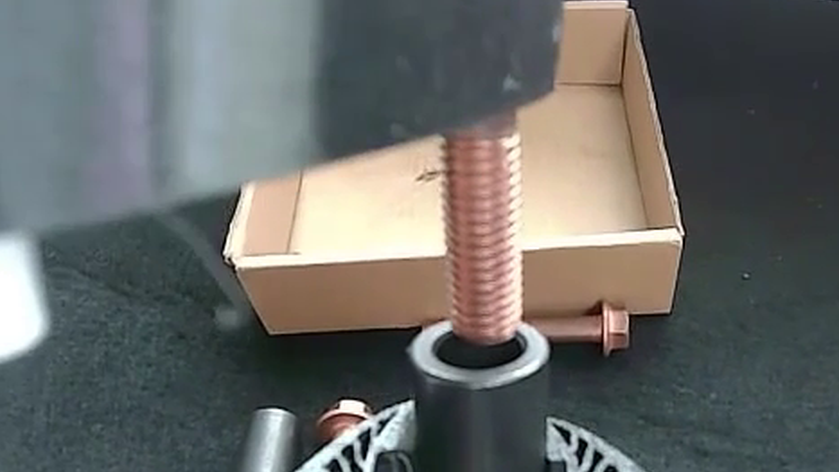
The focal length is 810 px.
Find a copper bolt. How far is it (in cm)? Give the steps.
Location: (333, 419)
Edge pixels: (315, 433), (364, 402)
Apparent span = √((364 − 315)² + (433 − 402)²) = 58 px
Real span ≈ 1.9 cm
Distance = focal length × real span ÷ apparent span = 810 × 1.9 ÷ 58 = 26.5 cm
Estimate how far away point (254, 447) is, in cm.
27.0
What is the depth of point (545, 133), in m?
0.374
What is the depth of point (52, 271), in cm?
33.2
